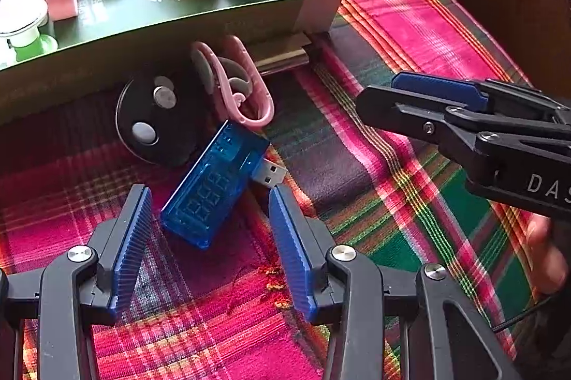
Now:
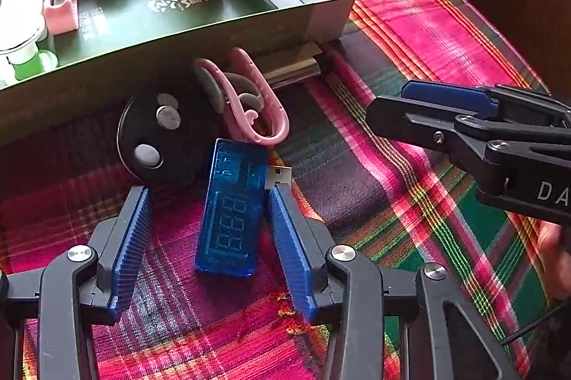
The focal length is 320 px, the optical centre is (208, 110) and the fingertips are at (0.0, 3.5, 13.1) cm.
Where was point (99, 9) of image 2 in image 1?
out of view
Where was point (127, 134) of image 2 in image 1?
[125, 113]
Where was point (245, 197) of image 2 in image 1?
[237, 178]
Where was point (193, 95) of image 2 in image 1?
[188, 77]
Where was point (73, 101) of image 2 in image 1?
[73, 82]
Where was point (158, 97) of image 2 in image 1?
[155, 80]
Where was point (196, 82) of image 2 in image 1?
[191, 66]
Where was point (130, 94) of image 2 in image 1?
[128, 76]
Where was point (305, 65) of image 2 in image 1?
[294, 54]
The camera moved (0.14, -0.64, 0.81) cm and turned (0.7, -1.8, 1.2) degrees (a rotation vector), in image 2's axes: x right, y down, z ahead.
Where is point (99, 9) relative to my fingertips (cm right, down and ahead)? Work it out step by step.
Same point in image 1: out of view, so can't triangulate
Depth by eye: about 20.0 cm
Right of the camera: about -7.4 cm
Down from the camera: about -6.9 cm
From the fingertips = (right, down, depth) - fingertips = (-7.4, -6.9, 20.0) - (0.0, 3.5, 13.1) = (-7.4, -10.4, 6.9) cm
Between the fingers? no
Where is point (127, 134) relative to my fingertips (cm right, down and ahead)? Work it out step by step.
Same point in image 1: (125, 113)
Lens distortion: too large to triangulate
Depth by eye: about 12.0 cm
Right of the camera = (x - centre x) * depth / focal length = (127 - 208) * 12.0 / 320 = -3.0 cm
Down from the camera = (y - centre y) * depth / focal length = (134 - 110) * 12.0 / 320 = 0.9 cm
From the fingertips = (right, down, depth) - fingertips = (-3.0, 0.9, 12.0) - (0.0, 3.5, 13.1) = (-3.0, -2.6, -1.1) cm
Between the fingers? no
